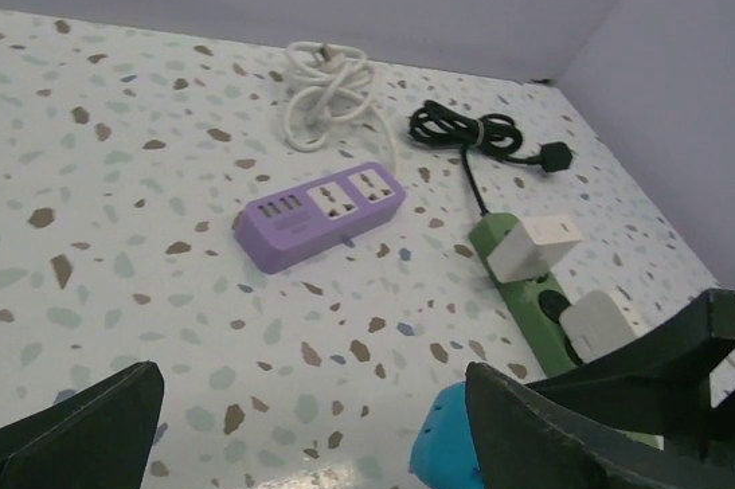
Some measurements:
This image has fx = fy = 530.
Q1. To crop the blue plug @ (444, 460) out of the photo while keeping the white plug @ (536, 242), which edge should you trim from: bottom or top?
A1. bottom

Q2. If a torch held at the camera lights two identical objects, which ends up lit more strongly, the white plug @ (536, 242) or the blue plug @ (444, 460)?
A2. the blue plug

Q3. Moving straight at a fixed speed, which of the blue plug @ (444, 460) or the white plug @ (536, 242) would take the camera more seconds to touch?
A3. the white plug

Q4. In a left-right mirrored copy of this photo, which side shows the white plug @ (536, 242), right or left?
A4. left

